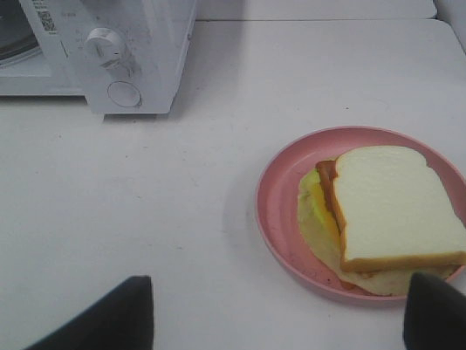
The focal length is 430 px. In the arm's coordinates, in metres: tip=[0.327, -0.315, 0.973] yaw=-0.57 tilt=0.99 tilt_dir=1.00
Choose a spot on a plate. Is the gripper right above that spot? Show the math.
Plate: at (277, 201)
Where the gripper would land: below the image
Offset right in the image ~ 0.005 m
Offset up in the image ~ 0.207 m
Image right, in the arm's axes = (cos(yaw), sin(yaw)) = (cos(-0.57), sin(-0.57)) = (0.842, -0.540)
Image up, in the arm's axes = (-sin(yaw), cos(yaw)) = (0.540, 0.842)
Move = offset right * image right + offset up * image up = 0.005 * (0.842, -0.540) + 0.207 * (0.540, 0.842) = (0.116, 0.172) m
Target = tip + move = (0.327, -0.315) + (0.116, 0.172) = (0.443, -0.143) m
Distance to move = sqrt(0.116**2 + 0.172**2) = 0.207 m
Lined up (within 0.02 m)? 0.207 >= 0.02, so no
